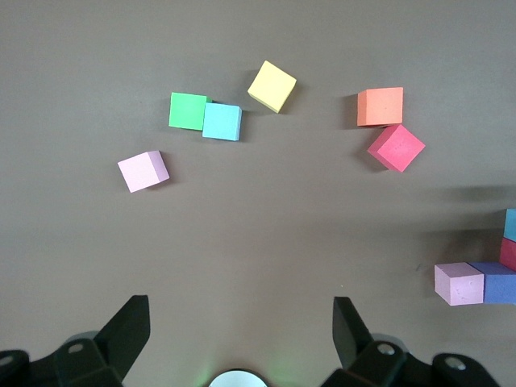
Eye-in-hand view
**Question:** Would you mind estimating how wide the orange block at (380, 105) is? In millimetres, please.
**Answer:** roughly 75 mm

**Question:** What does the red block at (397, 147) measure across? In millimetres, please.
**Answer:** 72 mm, roughly.

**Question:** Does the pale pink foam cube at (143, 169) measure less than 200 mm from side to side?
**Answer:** Yes

